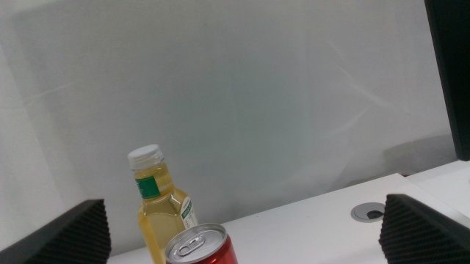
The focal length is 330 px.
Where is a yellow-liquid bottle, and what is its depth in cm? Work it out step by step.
Location: (165, 215)
Edge pixels: (139, 210), (185, 193)
Apparent span = √((185 − 139)² + (210 − 193)²) = 49 px
Actual span ≈ 6.1 cm
Distance = focal length × actual span / apparent span = 330 × 6.1 / 49 = 41.1 cm
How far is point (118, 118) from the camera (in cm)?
57.8
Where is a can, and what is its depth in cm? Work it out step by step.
Location: (200, 246)
Edge pixels: (168, 243), (231, 243)
Apparent span = 231 − 168 = 63 px
Actual span ≈ 5.5 cm
Distance = focal length × actual span / apparent span = 330 × 5.5 / 63 = 28.8 cm
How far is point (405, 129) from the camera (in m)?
0.665
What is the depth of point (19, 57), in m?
0.538
